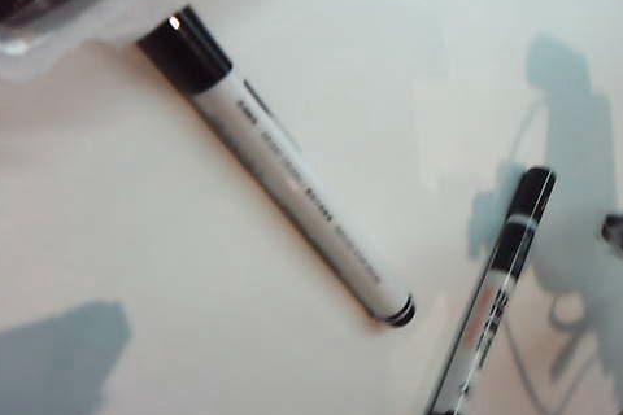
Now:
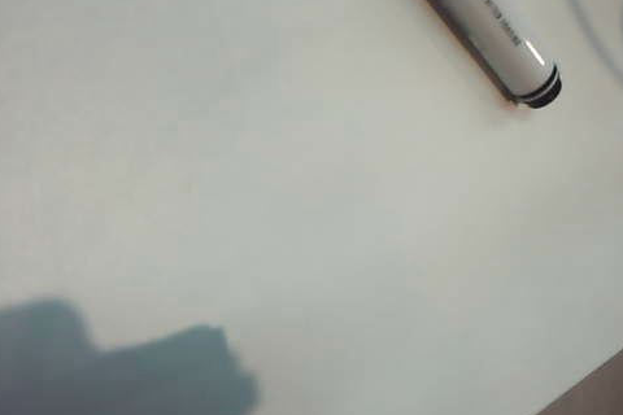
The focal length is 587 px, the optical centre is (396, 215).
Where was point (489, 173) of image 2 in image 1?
[352, 381]
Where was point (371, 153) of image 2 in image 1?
[246, 371]
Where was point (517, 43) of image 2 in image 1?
[379, 281]
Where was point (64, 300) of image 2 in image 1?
out of view
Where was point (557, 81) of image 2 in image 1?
[412, 307]
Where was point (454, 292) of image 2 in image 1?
out of view
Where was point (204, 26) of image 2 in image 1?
[112, 277]
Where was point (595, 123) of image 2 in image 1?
[448, 332]
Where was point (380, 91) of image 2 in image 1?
[260, 318]
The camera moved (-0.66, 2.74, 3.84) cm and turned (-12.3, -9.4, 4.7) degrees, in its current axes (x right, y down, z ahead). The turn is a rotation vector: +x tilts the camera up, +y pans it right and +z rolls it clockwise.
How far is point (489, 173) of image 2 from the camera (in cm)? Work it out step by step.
Same point in image 1: (352, 381)
Lens distortion: small
Without the rotation = (352, 381) rotated by (12.3, 9.4, -4.7) degrees = (457, 250)
Disparity in y = 250 − 173 = 77 px
Pixels from centre = 250 − 215 = 35 px
Depth = (focal length × move down − pixels from centre × move ahead) / disparity = (587 × 2.74 − 35 × 3.84) / 77 = (1608.38 − 134.4) / 77 = 1473.98 / 77 = 19.1 cm
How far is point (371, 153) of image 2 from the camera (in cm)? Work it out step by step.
Same point in image 1: (246, 371)
Lens distortion: small
Without the rotation = (246, 371) rotated by (12.3, 9.4, -4.7) degrees = (356, 246)
Disparity in y = 246 − 153 = 93 px
Pixels from centre = 246 − 215 = 31 px
Depth = (focal length × move down − pixels from centre × move ahead) / disparity = (587 × 2.74 − 31 × 3.84) / 93 = (1608.38 − 119.04) / 93 = 1489.34 / 93 = 16.0 cm
